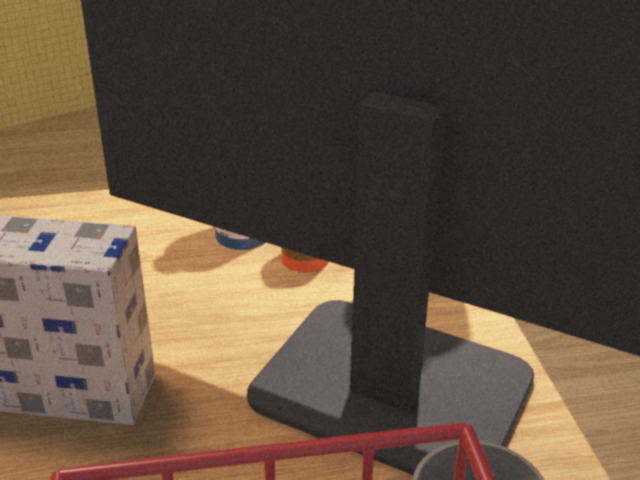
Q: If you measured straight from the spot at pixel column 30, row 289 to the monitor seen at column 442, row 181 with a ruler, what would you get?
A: roughly 0.321 m
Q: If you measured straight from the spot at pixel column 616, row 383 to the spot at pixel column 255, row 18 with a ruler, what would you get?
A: roughly 1.693 m
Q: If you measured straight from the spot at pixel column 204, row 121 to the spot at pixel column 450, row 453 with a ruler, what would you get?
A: roughly 0.328 m
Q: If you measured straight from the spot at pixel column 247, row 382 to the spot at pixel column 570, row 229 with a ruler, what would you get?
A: roughly 0.323 m
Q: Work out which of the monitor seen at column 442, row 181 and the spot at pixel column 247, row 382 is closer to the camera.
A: the monitor seen at column 442, row 181
